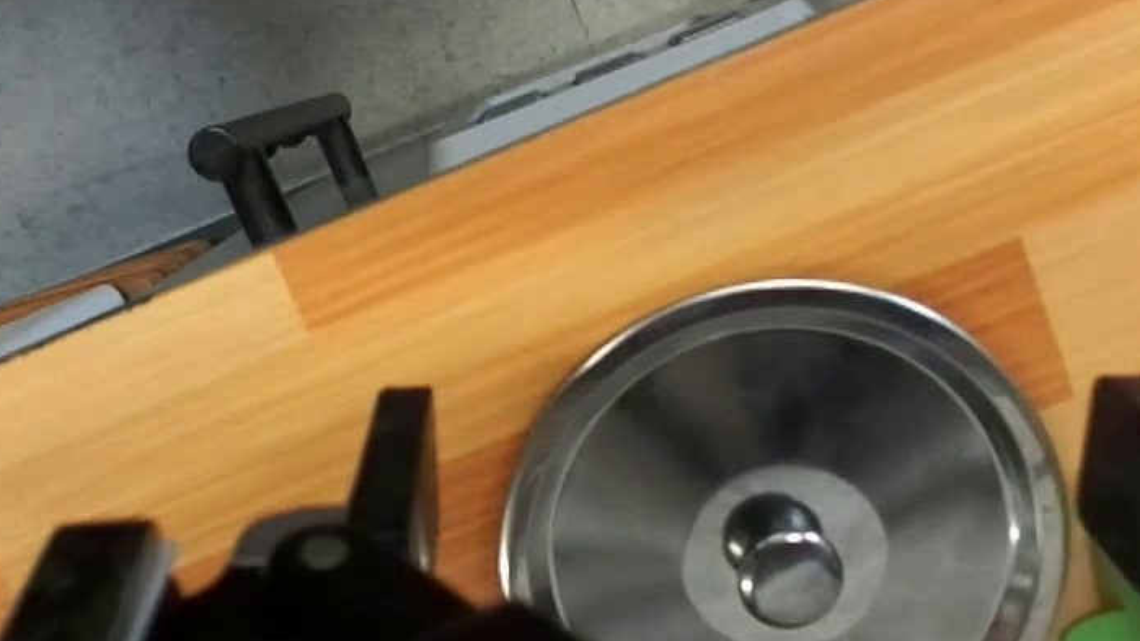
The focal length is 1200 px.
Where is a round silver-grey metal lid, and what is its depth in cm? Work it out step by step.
Pixel: (791, 522)
Edge pixels: (508, 506), (1058, 472)
Size in the image = √((1058 - 508)² + (506 - 472)²) = 551 px
Physical size ≈ 9.6 cm
Depth = focal length × physical size / size in the image = 1200 × 9.6 / 551 = 20.9 cm
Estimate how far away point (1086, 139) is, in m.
0.203
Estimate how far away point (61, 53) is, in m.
0.778
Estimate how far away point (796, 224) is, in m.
0.205
